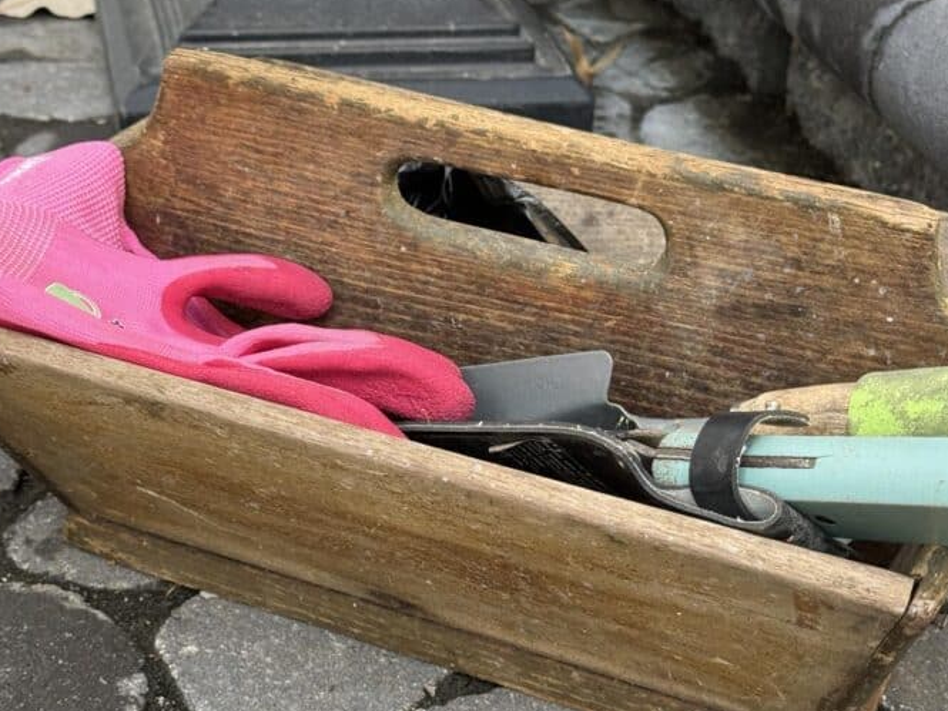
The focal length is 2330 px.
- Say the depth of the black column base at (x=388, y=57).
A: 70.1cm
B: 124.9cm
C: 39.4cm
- B
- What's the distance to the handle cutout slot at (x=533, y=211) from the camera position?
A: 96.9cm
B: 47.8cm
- A
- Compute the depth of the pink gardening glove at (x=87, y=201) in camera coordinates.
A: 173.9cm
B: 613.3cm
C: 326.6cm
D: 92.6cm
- D
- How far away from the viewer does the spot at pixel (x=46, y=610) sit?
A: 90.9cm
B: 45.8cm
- A
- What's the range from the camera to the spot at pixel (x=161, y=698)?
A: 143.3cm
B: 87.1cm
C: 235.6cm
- B
